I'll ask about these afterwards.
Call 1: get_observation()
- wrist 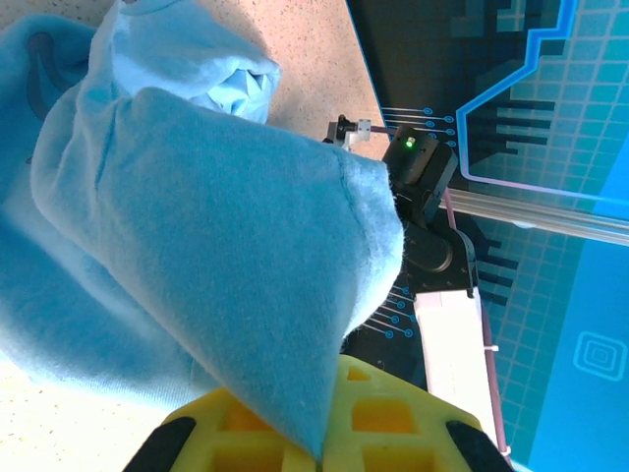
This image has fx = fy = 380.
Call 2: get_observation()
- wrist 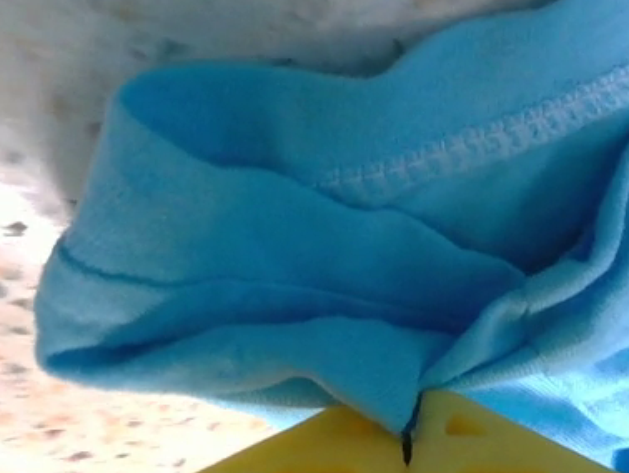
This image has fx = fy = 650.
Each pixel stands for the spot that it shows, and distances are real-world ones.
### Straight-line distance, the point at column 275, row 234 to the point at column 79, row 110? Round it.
3 cm.

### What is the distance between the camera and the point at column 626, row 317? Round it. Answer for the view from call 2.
10 cm.

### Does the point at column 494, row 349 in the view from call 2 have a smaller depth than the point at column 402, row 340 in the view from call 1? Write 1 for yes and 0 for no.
1

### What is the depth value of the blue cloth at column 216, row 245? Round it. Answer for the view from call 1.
8 cm.

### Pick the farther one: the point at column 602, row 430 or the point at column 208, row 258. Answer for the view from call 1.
The point at column 602, row 430.

